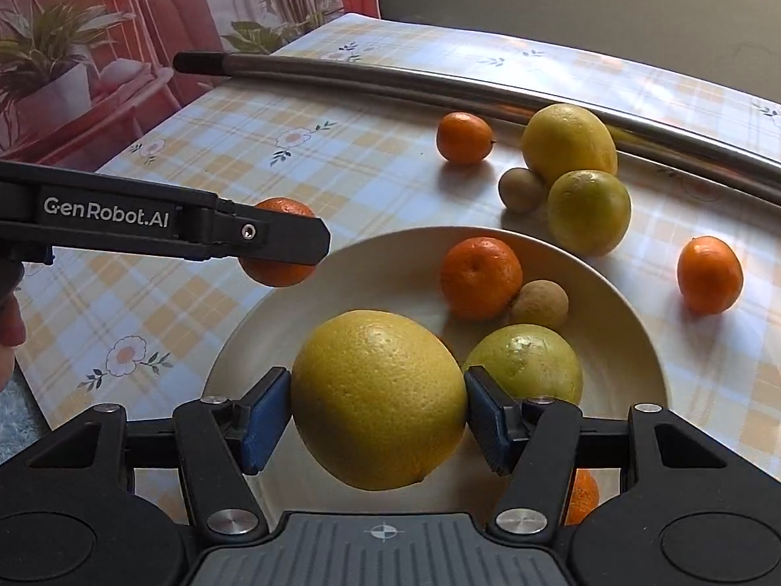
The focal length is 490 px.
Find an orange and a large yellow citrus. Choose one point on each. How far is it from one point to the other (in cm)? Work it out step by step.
Orange: at (709, 267), depth ≈ 20.4 cm
Large yellow citrus: at (376, 389), depth ≈ 11.5 cm
Gap across the image ≈ 16.7 cm
Depth gap = 20.4 − 11.5 = 8.9 cm
Distance = √(gap across the image² + depth gap²) = √(16.7² + 8.9²) = 18.9 cm
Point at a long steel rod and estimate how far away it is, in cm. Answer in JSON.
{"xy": [695, 153], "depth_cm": 27.4}
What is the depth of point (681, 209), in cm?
27.5
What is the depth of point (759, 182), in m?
0.248
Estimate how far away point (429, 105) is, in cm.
41.3
